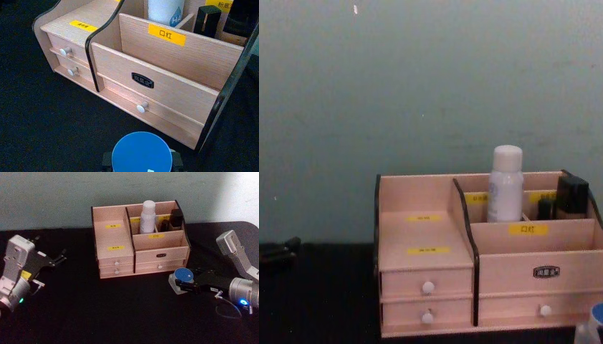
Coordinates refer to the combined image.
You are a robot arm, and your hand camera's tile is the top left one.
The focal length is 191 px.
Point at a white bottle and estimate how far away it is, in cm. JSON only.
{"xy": [166, 2], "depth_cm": 21.6}
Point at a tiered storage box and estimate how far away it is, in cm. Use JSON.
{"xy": [173, 75], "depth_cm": 18.7}
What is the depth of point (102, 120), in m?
0.266
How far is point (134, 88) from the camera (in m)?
0.238
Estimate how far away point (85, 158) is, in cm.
23.0
